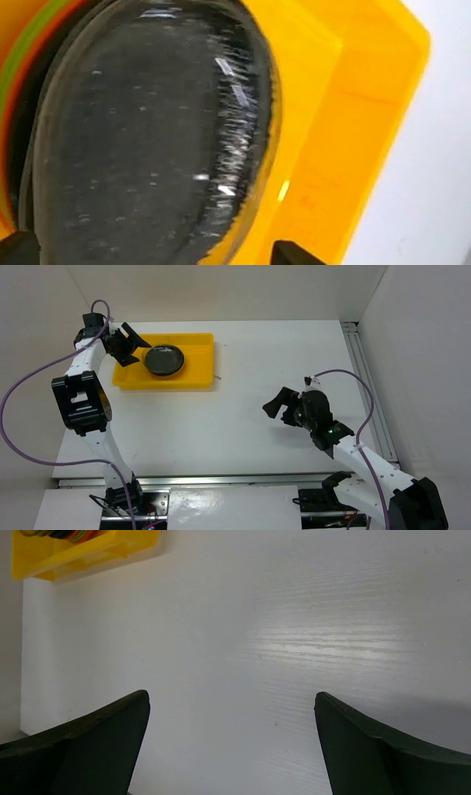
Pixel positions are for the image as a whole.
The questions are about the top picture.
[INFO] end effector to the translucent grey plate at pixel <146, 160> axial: 7.2 cm
